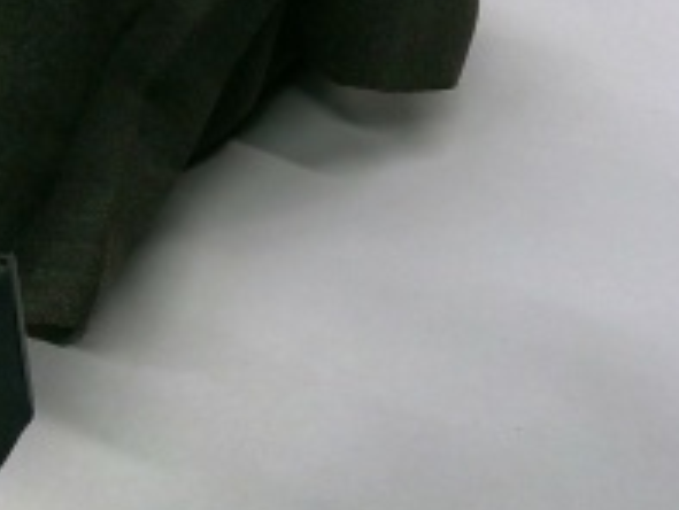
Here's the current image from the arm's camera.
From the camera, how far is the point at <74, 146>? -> approx. 16.0 cm
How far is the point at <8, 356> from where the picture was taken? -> approx. 8.7 cm
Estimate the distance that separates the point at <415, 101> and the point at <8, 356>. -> approx. 18.0 cm
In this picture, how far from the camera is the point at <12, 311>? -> approx. 8.7 cm
